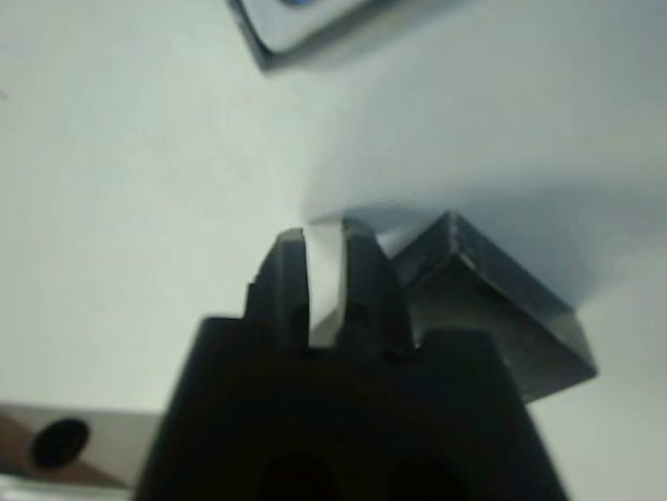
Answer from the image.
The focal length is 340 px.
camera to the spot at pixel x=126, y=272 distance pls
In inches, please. Roughly 6 in.
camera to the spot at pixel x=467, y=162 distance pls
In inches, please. Roughly 4 in.
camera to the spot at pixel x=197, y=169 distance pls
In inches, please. Roughly 5 in.
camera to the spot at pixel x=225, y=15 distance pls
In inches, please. Roughly 4 in.
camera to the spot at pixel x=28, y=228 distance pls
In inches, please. Roughly 6 in.
